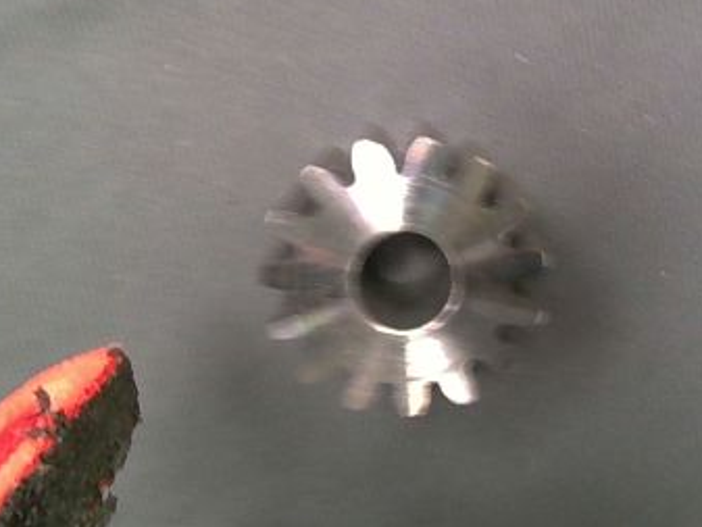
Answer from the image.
<question>Tell me if pixel [667, 392] is nearer to the camera than 30 cm. Yes or no?</question>
<answer>Yes.</answer>
<question>Give me the depth of pixel [519, 151]. In cm, please. Reply in plain English.</question>
<answer>It's about 13.9 cm away.</answer>
<question>Can you tell if pixel [528, 169] is more than 20 cm away from the camera? Yes or no?</question>
<answer>No.</answer>
<question>If I'm looking through this camera, how far away is pixel [438, 365] in cm? Reply in plain English.</question>
<answer>That's 12.5 cm.</answer>
